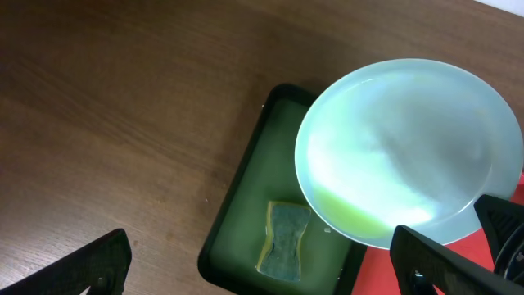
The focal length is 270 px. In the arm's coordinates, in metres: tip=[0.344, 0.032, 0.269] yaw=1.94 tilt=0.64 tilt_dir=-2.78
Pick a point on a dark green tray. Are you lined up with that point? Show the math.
Dark green tray: at (264, 183)
Going straight down, the gripper lands at: (259, 209)
Offset right in the image: about 0.007 m
Offset up in the image: about 0.035 m
Image right, in the arm's axes = (cos(yaw), sin(yaw)) = (cos(1.94), sin(1.94)) = (-0.361, 0.933)
Image up, in the arm's axes = (-sin(yaw), cos(yaw)) = (-0.933, -0.361)
Move = offset right * image right + offset up * image up = 0.007 * (-0.361, 0.933) + 0.035 * (-0.933, -0.361) = (-0.035, -0.006) m
Goal = tip + move = (0.344, 0.032) + (-0.035, -0.006) = (0.309, 0.026) m
Length of the move = sqrt((-0.035)^2 + (-0.006)^2) = 0.036 m
Lined up (within 0.02 m)? 0.036 >= 0.02, so no
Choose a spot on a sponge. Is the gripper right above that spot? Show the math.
Sponge: at (288, 215)
Going straight down, the gripper lands at: (259, 209)
Offset right in the image: about 0.037 m
Offset up in the image: about -0.007 m
Image right, in the arm's axes = (cos(yaw), sin(yaw)) = (cos(1.94), sin(1.94)) = (-0.361, 0.933)
Image up, in the arm's axes = (-sin(yaw), cos(yaw)) = (-0.933, -0.361)
Move = offset right * image right + offset up * image up = 0.037 * (-0.361, 0.933) + (-0.007) * (-0.933, -0.361) = (-0.007, 0.037) m
Goal = tip + move = (0.344, 0.032) + (-0.007, 0.037) = (0.337, 0.069) m
Length of the move = sqrt((-0.007)^2 + 0.037^2) = 0.038 m
Lined up (within 0.02 m)? 0.038 >= 0.02, so no
